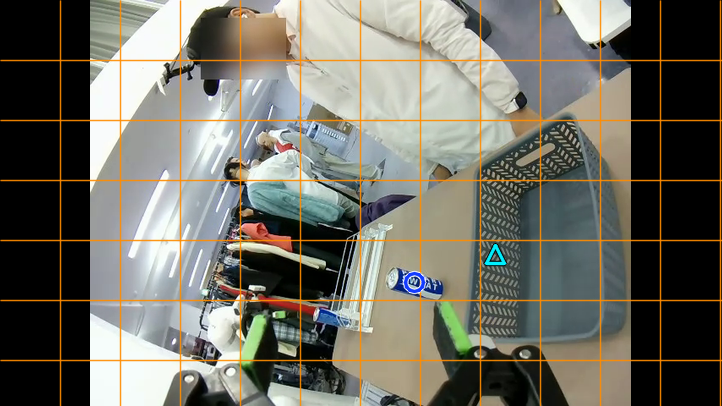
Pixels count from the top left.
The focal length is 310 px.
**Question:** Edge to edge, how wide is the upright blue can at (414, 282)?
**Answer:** 2.0 inches

